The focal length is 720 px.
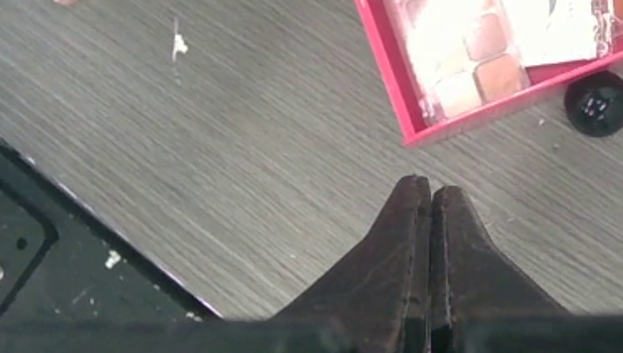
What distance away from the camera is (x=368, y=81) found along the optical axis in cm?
36.8

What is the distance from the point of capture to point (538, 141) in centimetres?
33.9

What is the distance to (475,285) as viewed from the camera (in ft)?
0.29

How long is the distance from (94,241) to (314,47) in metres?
0.16

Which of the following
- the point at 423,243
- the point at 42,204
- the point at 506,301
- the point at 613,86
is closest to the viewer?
the point at 506,301

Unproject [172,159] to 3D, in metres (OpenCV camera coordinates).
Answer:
(-0.071, -0.010, 0.402)

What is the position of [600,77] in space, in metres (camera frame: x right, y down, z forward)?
(0.126, -0.043, 0.298)

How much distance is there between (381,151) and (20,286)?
20.9 centimetres

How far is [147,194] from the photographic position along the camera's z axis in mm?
406

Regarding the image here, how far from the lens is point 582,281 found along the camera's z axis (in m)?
0.33

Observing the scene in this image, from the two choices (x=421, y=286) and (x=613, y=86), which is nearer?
(x=421, y=286)

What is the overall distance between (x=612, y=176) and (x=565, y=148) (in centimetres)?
2.6

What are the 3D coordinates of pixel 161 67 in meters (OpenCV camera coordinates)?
(-0.079, -0.059, 0.408)

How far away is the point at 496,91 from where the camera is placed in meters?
0.33

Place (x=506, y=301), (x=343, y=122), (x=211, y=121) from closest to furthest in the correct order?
(x=506, y=301)
(x=343, y=122)
(x=211, y=121)

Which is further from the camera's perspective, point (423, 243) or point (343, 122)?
point (343, 122)

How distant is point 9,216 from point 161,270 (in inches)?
3.47

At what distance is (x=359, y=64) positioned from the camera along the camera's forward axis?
37.1 cm

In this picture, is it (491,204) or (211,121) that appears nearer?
(491,204)

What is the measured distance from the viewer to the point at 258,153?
15.21 inches

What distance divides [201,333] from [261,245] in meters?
0.35

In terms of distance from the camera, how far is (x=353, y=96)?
371 millimetres

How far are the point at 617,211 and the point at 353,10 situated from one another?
167 mm
